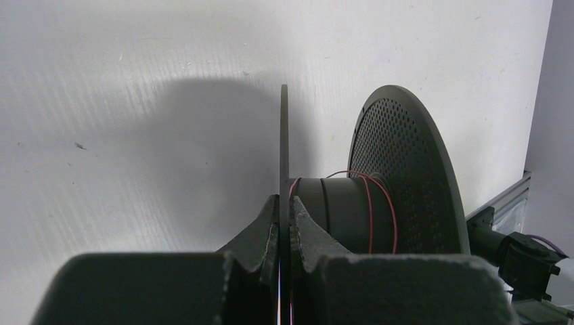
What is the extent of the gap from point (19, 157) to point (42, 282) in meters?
0.089

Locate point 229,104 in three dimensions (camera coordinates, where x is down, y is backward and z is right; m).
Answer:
(-0.052, -0.248, -0.052)

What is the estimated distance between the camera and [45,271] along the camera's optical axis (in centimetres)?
20.2

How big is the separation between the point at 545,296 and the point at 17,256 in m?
0.663

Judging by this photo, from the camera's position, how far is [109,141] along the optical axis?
0.675 ft

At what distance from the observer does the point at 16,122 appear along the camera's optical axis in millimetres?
176

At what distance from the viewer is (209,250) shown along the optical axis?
26.9 centimetres

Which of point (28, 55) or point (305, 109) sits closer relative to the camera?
point (28, 55)

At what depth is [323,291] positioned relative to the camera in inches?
1.28

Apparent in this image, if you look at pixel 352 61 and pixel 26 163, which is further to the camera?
pixel 352 61

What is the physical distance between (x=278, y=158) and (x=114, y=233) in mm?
150

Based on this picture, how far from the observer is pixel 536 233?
0.778 metres

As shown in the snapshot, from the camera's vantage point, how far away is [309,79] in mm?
288

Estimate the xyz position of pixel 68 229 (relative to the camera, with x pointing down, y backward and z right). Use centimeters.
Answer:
(4.5, -20.4, -15.6)

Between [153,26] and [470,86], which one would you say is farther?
[470,86]

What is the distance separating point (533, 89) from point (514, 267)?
0.377 meters

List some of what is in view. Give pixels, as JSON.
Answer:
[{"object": "cable", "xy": [370, 206]}]

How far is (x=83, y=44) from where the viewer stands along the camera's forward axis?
0.186 metres
